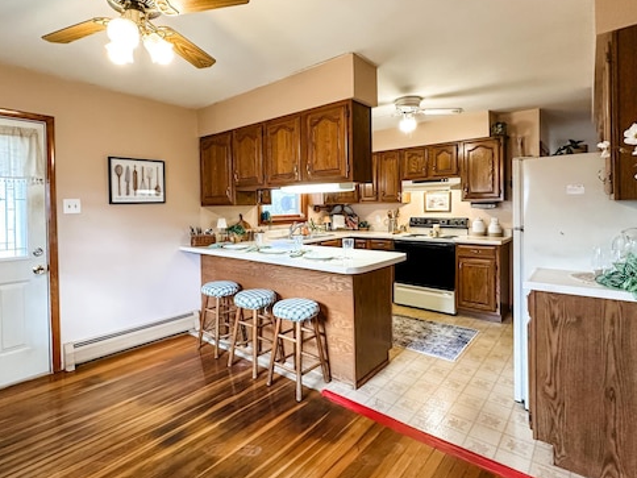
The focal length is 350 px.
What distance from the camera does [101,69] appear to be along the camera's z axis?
8.20 ft

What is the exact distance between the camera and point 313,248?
3372 millimetres

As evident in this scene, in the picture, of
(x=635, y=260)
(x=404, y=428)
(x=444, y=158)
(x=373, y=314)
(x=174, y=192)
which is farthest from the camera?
(x=444, y=158)

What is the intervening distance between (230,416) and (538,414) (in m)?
1.72

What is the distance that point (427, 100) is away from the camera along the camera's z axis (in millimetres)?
3684

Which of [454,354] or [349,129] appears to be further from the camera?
[454,354]

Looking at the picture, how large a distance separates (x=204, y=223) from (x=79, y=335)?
160 centimetres

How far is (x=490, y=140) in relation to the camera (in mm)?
4205

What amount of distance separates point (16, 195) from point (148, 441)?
2.09 m

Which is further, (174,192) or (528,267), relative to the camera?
(174,192)

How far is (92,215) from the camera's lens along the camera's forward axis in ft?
9.65

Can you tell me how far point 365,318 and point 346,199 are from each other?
3.15 meters

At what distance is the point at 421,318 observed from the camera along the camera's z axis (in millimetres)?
4281

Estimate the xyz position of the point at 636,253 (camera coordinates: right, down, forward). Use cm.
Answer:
(160, 6, 193)

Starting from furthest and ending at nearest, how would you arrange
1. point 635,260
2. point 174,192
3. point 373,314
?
point 174,192 → point 373,314 → point 635,260

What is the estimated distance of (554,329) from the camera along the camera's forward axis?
187 cm

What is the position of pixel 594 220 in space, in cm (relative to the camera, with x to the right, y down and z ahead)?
(160, -12, 220)

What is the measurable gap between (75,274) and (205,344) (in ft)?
4.43

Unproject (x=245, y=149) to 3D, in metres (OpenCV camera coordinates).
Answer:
(-0.73, -0.90, 3.35)

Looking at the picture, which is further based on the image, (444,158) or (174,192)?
(444,158)

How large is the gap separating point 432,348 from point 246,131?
269 cm

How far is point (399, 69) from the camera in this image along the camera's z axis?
2793mm

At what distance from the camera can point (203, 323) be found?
3.31 metres
